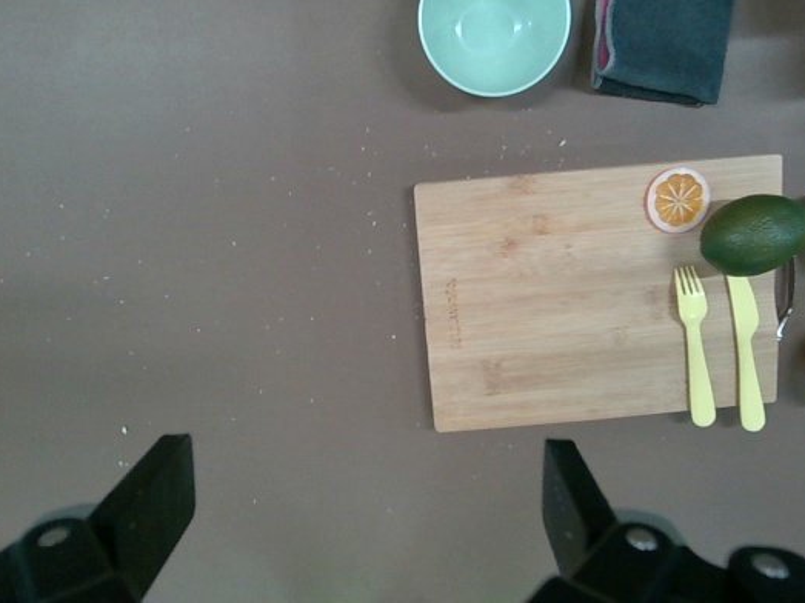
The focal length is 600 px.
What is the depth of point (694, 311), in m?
0.537
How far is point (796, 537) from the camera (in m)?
0.602
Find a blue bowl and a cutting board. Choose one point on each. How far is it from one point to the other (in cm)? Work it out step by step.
Blue bowl: at (493, 19), depth ≈ 50.3 cm
Cutting board: at (554, 326), depth ≈ 55.0 cm
Difference across the image ≈ 27.5 cm
Depth difference = 55.0 - 50.3 = 4.7 cm
Straight-line distance = sqrt(difference across the image^2 + depth difference^2) = sqrt(27.5^2 + 4.7^2) = 27.9 cm
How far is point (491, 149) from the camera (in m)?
0.537
